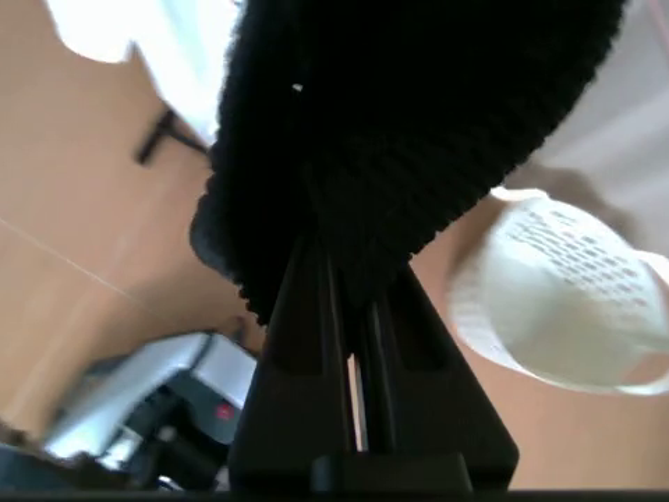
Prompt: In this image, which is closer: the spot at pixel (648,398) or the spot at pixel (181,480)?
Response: The spot at pixel (181,480).

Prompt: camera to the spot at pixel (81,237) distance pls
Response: 1.24 m.

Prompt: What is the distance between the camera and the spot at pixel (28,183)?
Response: 1.26 m.

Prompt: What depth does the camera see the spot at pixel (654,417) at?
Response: 1.29 m.

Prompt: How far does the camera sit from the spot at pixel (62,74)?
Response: 1.34 m.

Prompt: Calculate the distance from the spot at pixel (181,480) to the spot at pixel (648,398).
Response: 1.25 m.

